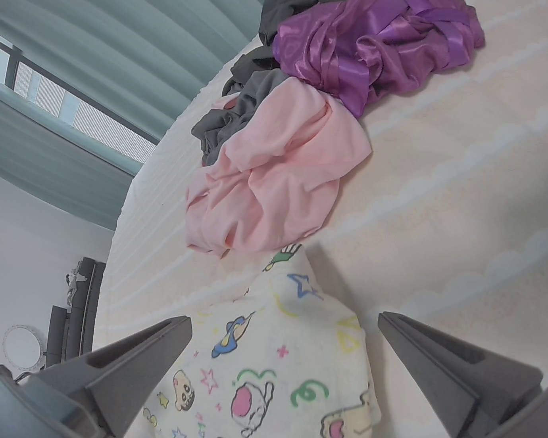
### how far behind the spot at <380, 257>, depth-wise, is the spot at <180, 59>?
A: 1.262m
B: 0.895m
B

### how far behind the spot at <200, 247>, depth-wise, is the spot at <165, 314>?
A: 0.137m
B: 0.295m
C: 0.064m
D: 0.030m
C

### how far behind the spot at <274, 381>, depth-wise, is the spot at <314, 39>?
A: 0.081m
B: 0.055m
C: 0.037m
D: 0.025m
C

